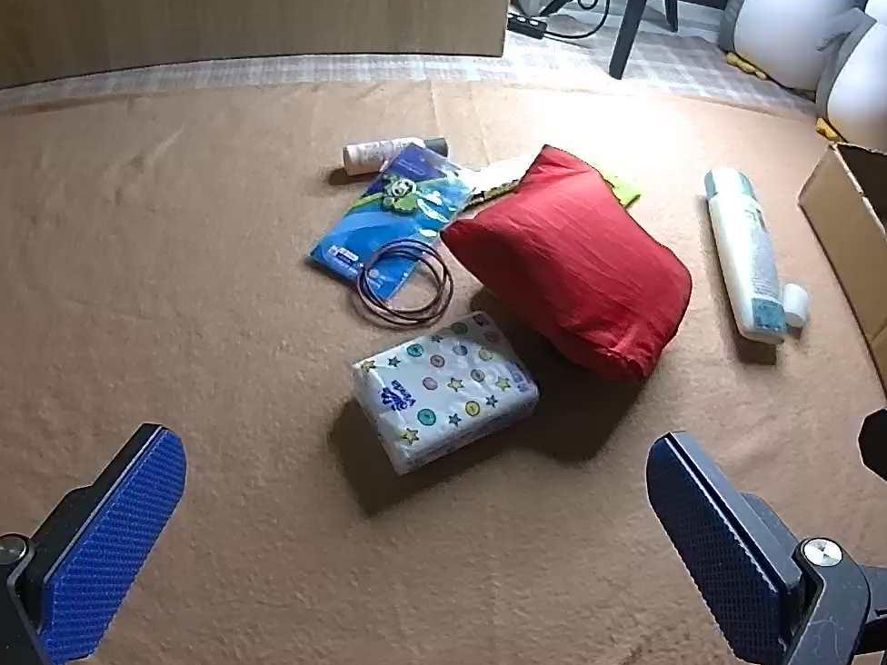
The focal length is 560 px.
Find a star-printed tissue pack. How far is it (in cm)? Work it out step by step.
Pixel: (443, 390)
Edges: (371, 424), (515, 354)
Span in the image = sqrt((515 - 371)**2 + (424 - 354)**2) = 160 px
Real span ~ 7.7 cm
Distance from the camera = focal length * real span / span in the image = 560 * 7.7 / 160 = 26.9 cm
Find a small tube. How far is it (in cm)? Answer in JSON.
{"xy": [387, 151], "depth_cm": 37.4}
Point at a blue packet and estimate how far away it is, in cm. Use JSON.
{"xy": [392, 213], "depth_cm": 34.7}
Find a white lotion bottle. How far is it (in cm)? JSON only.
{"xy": [746, 257], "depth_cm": 32.4}
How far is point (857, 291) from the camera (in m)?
0.325
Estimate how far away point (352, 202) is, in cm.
36.7
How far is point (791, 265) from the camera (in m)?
0.357
